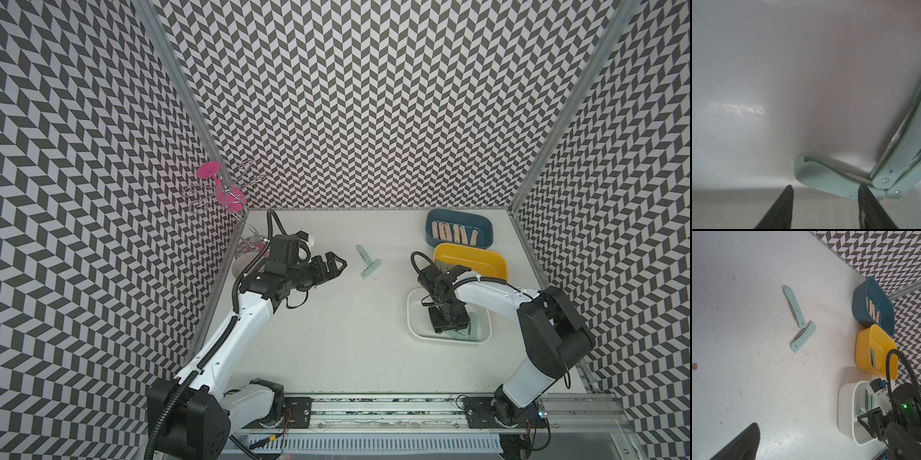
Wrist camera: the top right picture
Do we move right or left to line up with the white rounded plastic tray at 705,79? Easy: left.
